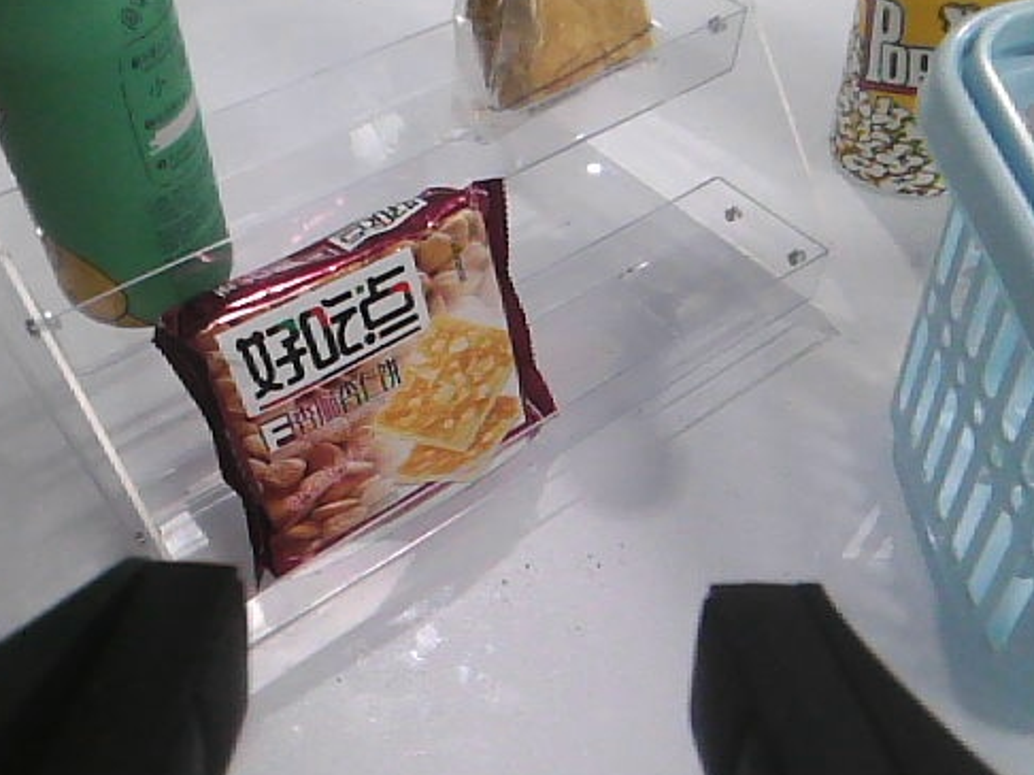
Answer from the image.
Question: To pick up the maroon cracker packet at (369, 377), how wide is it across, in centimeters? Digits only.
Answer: 13.5

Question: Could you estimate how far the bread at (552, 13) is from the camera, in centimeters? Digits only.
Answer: 43.8

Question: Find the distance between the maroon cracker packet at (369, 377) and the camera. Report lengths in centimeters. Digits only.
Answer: 39.6

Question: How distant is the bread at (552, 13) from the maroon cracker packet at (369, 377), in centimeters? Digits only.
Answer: 17.4

